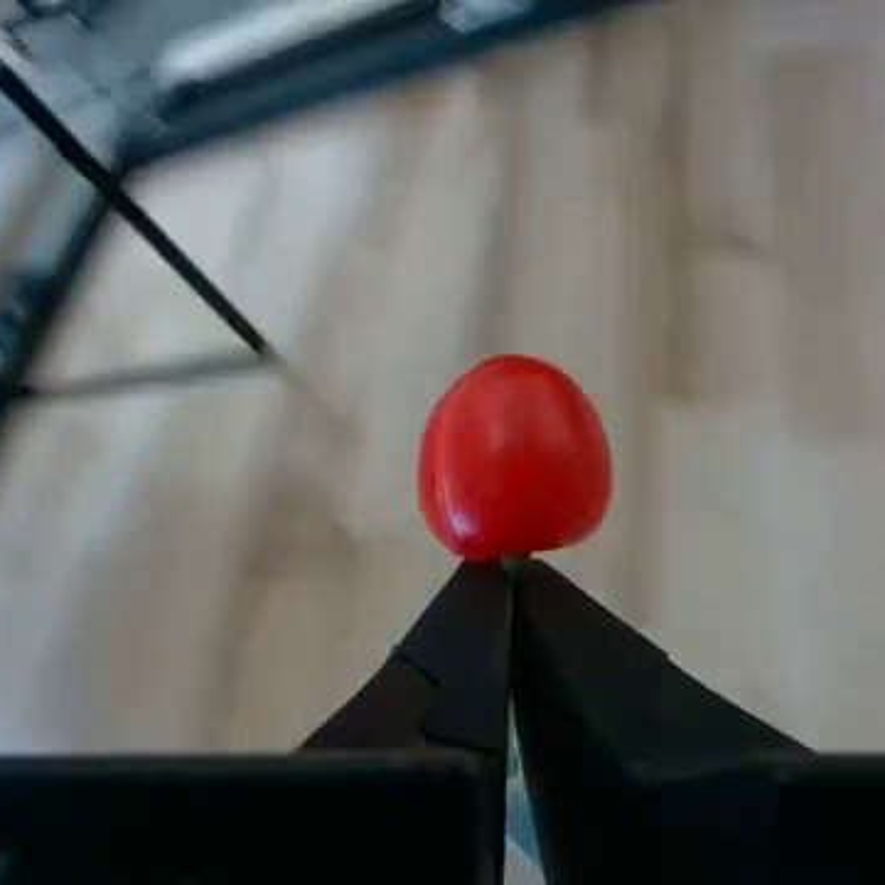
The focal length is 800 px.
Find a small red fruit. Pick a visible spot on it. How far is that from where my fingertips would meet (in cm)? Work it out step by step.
Where the fingertips would meet: at (506, 589), depth ≈ 11.0 cm
Small red fruit: at (515, 451), depth ≈ 9.9 cm
Ahead = object depth - fingertip depth = 9.9 - 11.0 = -1.1 cm
Right of the fingertips ≈ 0.0 cm
Down from the fingertips ≈ -1.9 cm
Total distance = √(ahead² + right² + down²) = √((-1.1)² + 0.0² + (-1.9)²) = 2.2 cm
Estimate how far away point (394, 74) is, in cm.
51.9
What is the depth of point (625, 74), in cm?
41.6
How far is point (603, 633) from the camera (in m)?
0.081
